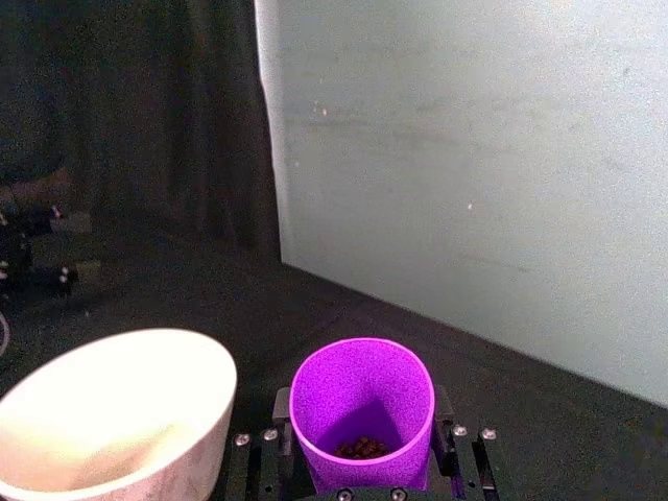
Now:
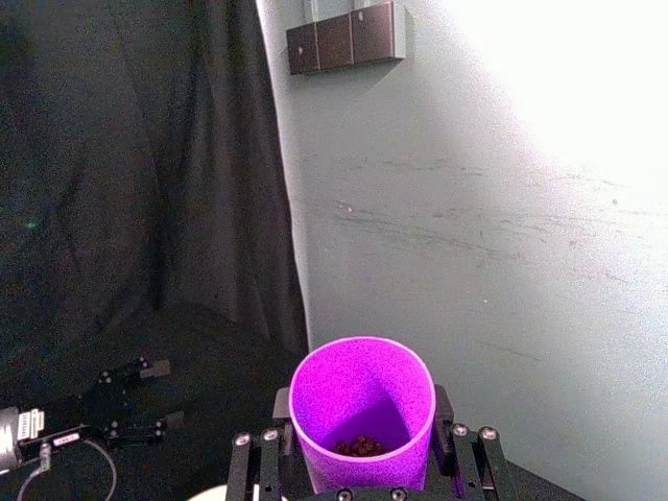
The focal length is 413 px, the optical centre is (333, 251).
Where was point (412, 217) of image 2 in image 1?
[393, 114]
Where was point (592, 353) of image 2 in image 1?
[584, 257]
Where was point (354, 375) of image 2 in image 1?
moved
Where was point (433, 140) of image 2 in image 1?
[421, 16]
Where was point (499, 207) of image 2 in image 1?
[491, 91]
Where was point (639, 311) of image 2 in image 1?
[642, 203]
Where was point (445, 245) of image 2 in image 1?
[428, 144]
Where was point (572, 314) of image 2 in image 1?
[566, 214]
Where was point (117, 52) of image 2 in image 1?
out of view
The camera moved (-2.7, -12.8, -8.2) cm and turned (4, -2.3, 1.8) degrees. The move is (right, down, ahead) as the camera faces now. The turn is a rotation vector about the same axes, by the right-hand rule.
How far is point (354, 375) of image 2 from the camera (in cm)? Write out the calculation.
Same point in image 1: it moved, so can't triangulate
Estimated depth ≈ 16.2 cm
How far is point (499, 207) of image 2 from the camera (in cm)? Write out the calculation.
Same point in image 1: (491, 91)
Lens distortion: small
Corrected for the turn = (491, 91) rotated by (-4, 2.3, -1.8) degrees = (501, 116)
Disparity in y = 116 - 207 = -91 px
Pixels from centre = 116 - 251 = -135 px
Depth = (focal length × move down - pixels from centre × move ahead) / disparity = (413 × (-12.8) - (-135) × (-8.2)) / (-91) = (-5286.4 - 1107) / (-91) = -6393.4 / (-91) = 70.3 cm
